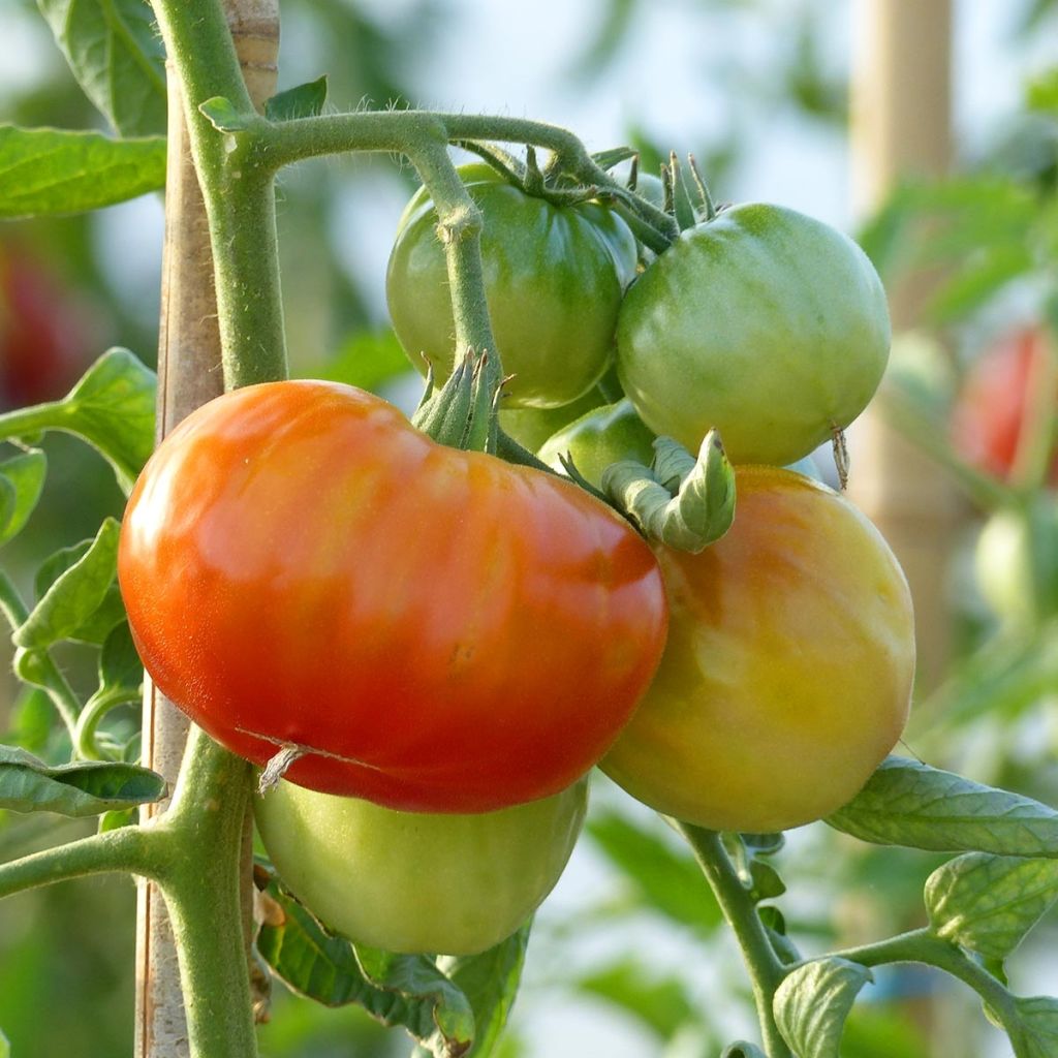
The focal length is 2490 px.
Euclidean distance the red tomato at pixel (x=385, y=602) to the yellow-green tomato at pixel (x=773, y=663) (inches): 3.1
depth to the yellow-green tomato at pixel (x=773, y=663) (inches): 16.9
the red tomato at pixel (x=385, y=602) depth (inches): 15.1
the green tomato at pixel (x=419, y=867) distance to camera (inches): 17.3
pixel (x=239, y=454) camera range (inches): 15.5
